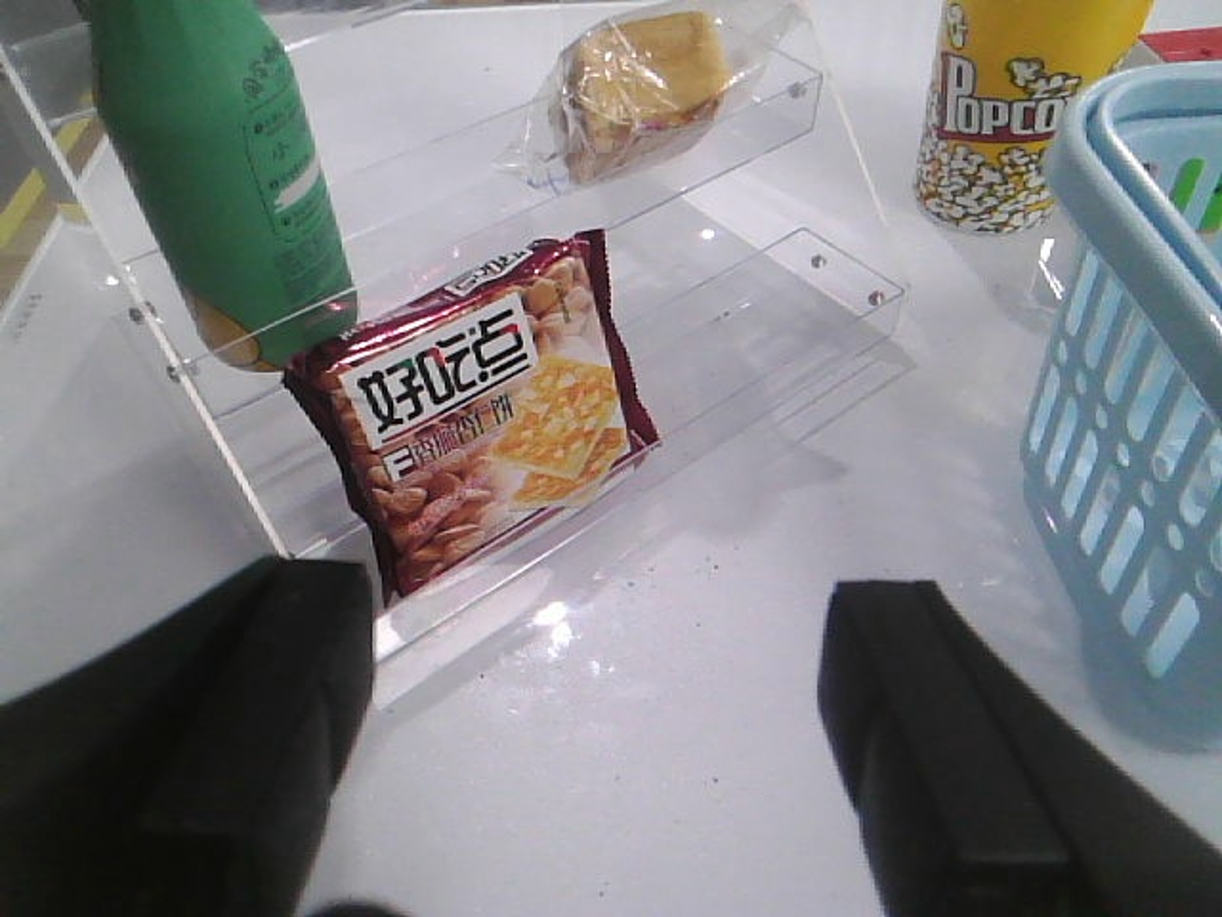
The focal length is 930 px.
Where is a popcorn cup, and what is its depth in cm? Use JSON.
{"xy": [1012, 62], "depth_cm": 50.2}
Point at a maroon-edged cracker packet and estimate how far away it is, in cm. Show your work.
Pixel: (478, 411)
Edge pixels: (343, 479), (621, 342)
Apparent span = sqrt((621 - 343)**2 + (479 - 342)**2) = 310 px
Physical span ~ 13.5 cm
Depth = focal length * physical span / apparent span = 930 * 13.5 / 310 = 40.5 cm
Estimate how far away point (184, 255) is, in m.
0.343
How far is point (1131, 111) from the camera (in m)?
0.358
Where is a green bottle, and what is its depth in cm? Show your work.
Pixel: (201, 109)
Edge pixels: (138, 198), (314, 145)
Apparent span = sqrt((314 - 138)**2 + (198 - 145)**2) = 184 px
Physical span ~ 6.2 cm
Depth = focal length * physical span / apparent span = 930 * 6.2 / 184 = 31.3 cm
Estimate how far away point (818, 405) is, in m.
0.496
